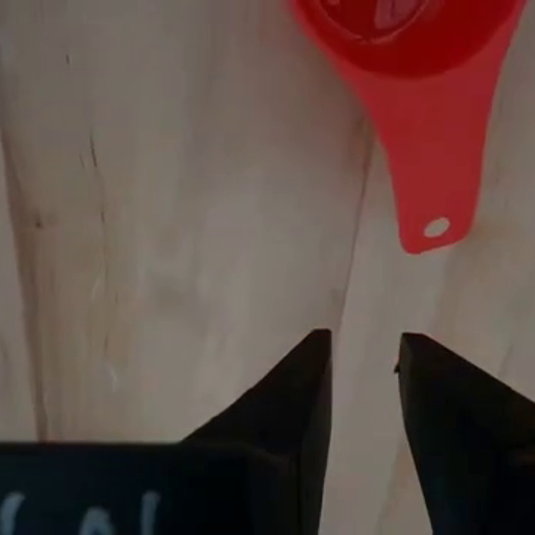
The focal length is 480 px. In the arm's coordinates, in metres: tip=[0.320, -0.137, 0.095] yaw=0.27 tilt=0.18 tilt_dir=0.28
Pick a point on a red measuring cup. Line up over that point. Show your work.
Red measuring cup: pixel (416, 51)
Spot straight below the gripper: (308, 234)
Offset right in the image ≈ 0.033 m
Offset up in the image ≈ 0.071 m
Image right, in the arm's axes = (cos(yaw), sin(yaw)) = (cos(0.27), sin(0.27)) = (0.964, 0.267)
Image up, in the arm's axes = (-sin(yaw), cos(yaw)) = (-0.267, 0.964)
Move = offset right × image right + offset up × image up = 0.033 × (0.964, 0.267) + 0.071 × (-0.267, 0.964) = (0.013, 0.077) m
Goal = tip + move = (0.320, -0.137) + (0.013, 0.077) = (0.333, -0.060) m
Length of the move = √(0.013² + 0.077²) = 0.078 m
Lined up before the move (within 0.02 m)? 0.078 ≥ 0.02, so no
